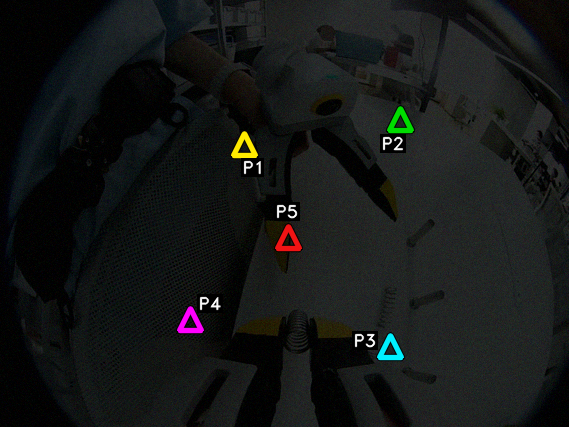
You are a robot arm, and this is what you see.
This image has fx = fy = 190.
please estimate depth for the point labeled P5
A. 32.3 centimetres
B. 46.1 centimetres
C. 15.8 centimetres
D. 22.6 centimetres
C

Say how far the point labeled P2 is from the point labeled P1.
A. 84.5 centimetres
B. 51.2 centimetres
B

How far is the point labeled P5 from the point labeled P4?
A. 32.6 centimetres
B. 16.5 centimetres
B

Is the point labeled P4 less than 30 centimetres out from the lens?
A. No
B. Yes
B

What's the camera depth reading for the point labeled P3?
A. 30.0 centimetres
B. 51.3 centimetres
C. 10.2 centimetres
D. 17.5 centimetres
D

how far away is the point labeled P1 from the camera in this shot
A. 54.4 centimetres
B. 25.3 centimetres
B

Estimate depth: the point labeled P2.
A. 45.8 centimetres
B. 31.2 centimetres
A

